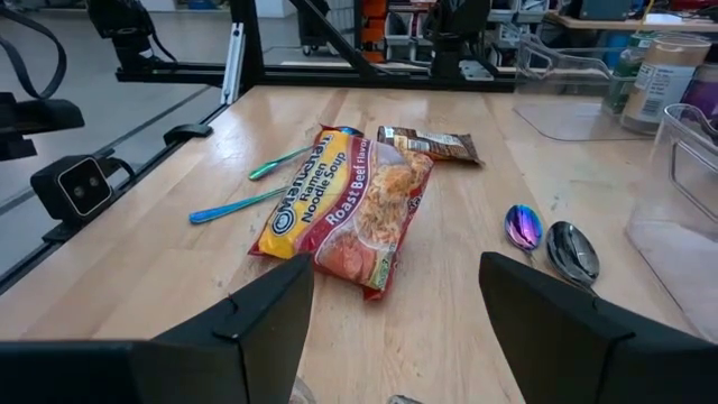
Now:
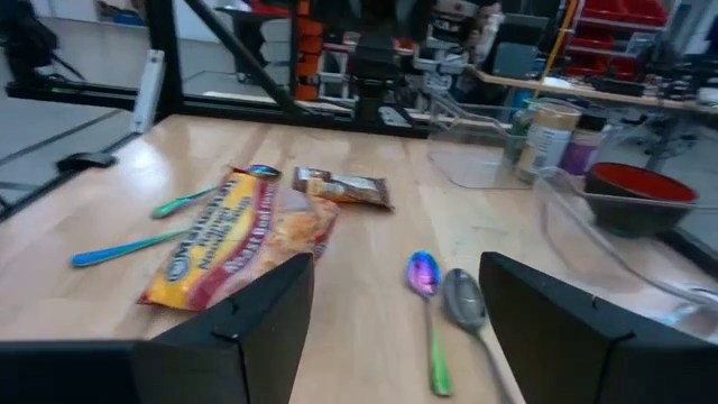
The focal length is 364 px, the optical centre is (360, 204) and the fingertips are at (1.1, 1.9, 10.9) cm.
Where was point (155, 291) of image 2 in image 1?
[265, 242]
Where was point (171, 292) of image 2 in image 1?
[279, 243]
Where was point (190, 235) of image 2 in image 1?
[290, 191]
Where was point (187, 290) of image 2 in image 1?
[294, 241]
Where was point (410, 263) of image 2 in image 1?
[507, 217]
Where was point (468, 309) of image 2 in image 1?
[575, 263]
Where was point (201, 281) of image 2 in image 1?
[305, 233]
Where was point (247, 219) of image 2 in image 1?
[344, 174]
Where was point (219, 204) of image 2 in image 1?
[316, 161]
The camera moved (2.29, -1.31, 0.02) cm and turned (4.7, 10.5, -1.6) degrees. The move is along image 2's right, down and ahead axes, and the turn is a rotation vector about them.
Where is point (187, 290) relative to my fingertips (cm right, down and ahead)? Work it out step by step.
In image 1: (294, 241)
Lens distortion: small
Corrected for the turn = (294, 241) rotated by (-4.7, -10.5, 1.6) degrees = (219, 271)
Parallax in x = 219 - 187 = 32 px
Pixels from centre = 219 - 360 = -141 px
Depth = (focal length * move right - pixels from centre * move ahead) / parallax = (364 * 2.29 - (-141) * 0.02) / 32 = (833.56 - (-2.82)) / 32 = 836.38 / 32 = 26.1 cm
Right of the camera = (x - centre x) * depth / focal length = (187 - 360) * 26.1 / 364 = -12.4 cm
Down from the camera = (y - centre y) * depth / focal length = (290 - 204) * 26.1 / 364 = 6.2 cm
Offset = (right, down, depth) - fingertips = (-12.4, 6.2, 26.1) - (1.1, 1.9, 10.9) = (-13.5, 4.3, 15.2) cm
Is that point where the fingertips would close? no
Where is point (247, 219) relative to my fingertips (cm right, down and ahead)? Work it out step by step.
In image 1: (344, 174)
Lens distortion: small
Corrected for the turn = (344, 174) rotated by (-4.7, -10.5, 1.6) degrees = (276, 202)
Parallax in x = 276 - 247 = 29 px
Pixels from centre = 276 - 360 = -84 px
Depth = (focal length * move right - pixels from centre * move ahead) / parallax = (364 * 2.29 - (-84) * 0.02) / 29 = (833.56 - (-1.68)) / 29 = 835.24 / 29 = 28.8 cm
Right of the camera = (x - centre x) * depth / focal length = (247 - 360) * 28.8 / 364 = -8.9 cm
Down from the camera = (y - centre y) * depth / focal length = (219 - 204) * 28.8 / 364 = 1.2 cm
Offset = (right, down, depth) - fingertips = (-8.9, 1.2, 28.8) - (1.1, 1.9, 10.9) = (-10.0, -0.7, 17.9) cm
Is that point where the fingertips would close? no
